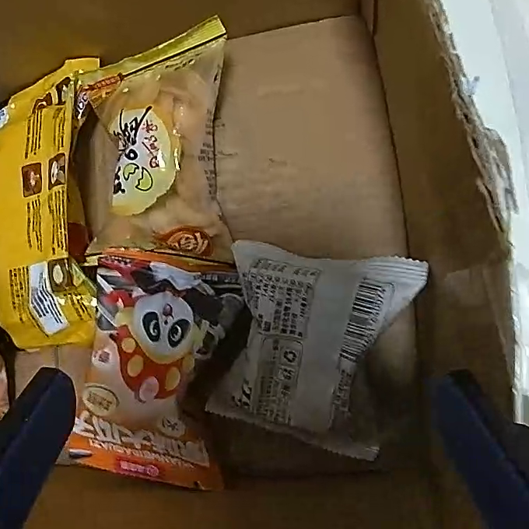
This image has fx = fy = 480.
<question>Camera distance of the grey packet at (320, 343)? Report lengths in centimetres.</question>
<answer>Approx. 18.8 centimetres</answer>
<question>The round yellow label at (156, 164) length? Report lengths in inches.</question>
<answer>Approx. 1.9 inches</answer>
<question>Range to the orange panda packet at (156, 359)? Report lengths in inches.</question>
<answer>Approx. 8.2 inches</answer>
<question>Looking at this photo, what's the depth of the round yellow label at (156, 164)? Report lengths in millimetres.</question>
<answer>Approx. 210 millimetres</answer>
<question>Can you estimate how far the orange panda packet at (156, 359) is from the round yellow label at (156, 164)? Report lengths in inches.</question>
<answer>Approx. 3.4 inches</answer>
